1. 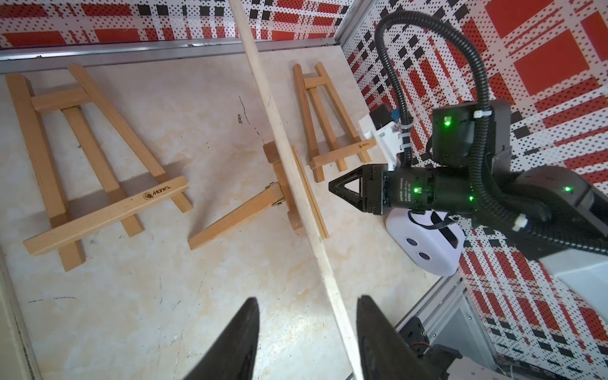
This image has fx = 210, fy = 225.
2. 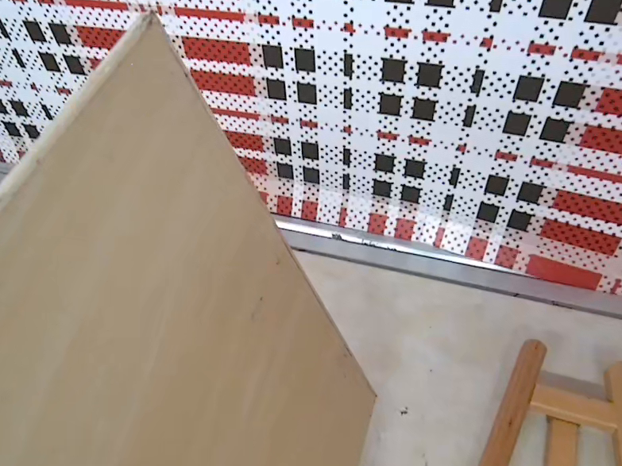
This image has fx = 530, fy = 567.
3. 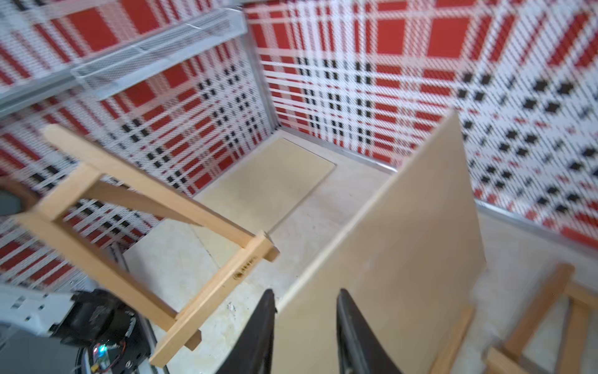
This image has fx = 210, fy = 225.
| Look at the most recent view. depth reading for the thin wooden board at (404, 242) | 0.254 m |
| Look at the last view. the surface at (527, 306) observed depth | 0.388 m |
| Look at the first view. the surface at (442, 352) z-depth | 0.382 m |
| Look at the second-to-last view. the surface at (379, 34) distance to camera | 0.464 m |
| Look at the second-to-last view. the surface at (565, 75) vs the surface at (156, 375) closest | The surface at (156, 375) |
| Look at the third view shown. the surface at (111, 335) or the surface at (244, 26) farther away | The surface at (244, 26) |
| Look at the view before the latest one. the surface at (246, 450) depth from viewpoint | 0.267 m |
